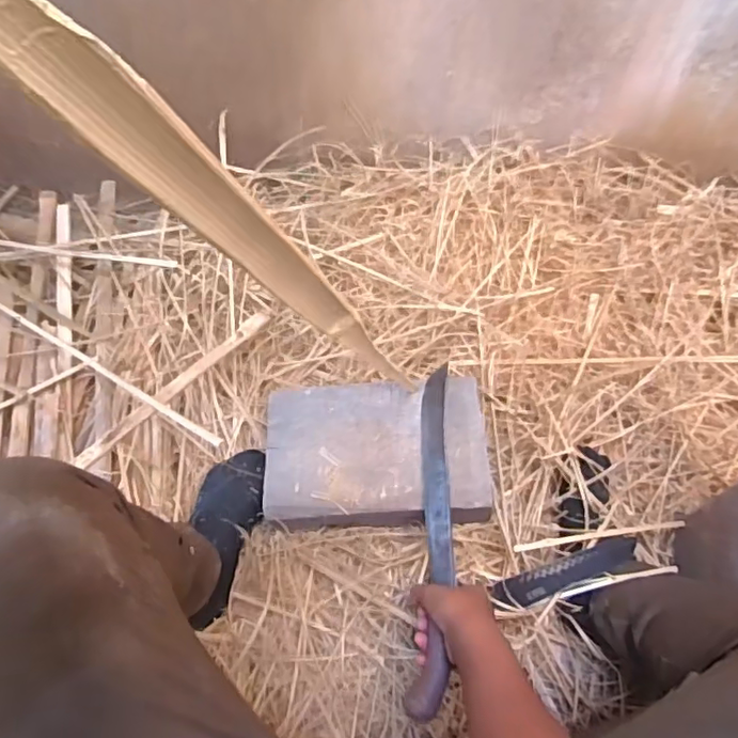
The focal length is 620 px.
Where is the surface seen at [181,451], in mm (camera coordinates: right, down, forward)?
(-267, 122, 885)

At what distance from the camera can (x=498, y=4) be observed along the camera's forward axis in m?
0.862

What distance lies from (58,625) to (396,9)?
32.55 inches

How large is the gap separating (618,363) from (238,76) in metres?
0.696

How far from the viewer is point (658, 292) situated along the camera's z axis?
37.28 inches

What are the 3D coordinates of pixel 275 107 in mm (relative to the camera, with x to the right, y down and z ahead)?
(-143, -391, 1016)

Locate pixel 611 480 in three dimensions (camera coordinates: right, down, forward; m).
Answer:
(0.353, 0.165, 0.887)

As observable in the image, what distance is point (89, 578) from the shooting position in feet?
1.220

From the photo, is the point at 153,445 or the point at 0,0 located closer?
the point at 0,0

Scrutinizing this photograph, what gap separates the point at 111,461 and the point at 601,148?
86.5 cm

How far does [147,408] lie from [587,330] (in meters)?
0.618

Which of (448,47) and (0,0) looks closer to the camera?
(0,0)

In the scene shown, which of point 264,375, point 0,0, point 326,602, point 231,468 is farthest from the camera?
point 264,375

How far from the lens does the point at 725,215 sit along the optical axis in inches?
42.30

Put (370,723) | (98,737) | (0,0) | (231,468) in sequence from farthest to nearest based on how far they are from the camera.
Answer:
1. (231,468)
2. (370,723)
3. (98,737)
4. (0,0)

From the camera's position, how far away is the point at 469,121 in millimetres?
987

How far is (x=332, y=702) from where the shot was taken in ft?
2.232

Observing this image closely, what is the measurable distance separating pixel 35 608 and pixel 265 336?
0.605 m

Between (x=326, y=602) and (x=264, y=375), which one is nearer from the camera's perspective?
(x=326, y=602)

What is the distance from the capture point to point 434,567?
68.4cm

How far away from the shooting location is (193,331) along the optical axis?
93.1cm

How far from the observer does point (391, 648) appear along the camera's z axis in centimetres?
72.3

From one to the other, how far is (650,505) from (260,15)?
85.0 cm
